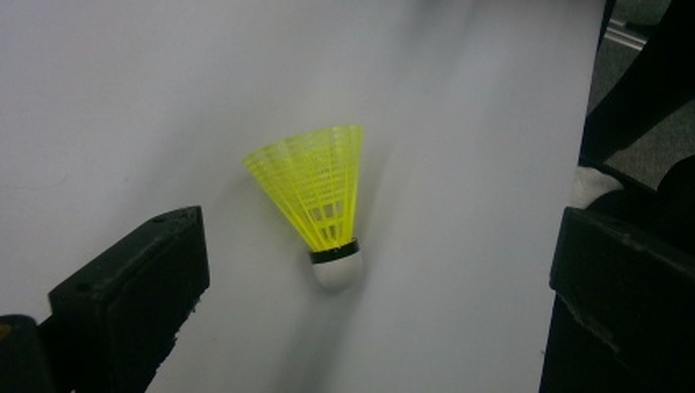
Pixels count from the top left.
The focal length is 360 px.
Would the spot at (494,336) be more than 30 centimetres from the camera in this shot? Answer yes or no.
no
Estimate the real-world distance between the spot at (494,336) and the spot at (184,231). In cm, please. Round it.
19 centimetres
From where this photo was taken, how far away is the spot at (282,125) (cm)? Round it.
23 centimetres
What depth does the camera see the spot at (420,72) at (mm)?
251 millimetres
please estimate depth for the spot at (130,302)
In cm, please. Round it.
6 centimetres
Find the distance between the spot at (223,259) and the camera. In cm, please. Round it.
20 centimetres
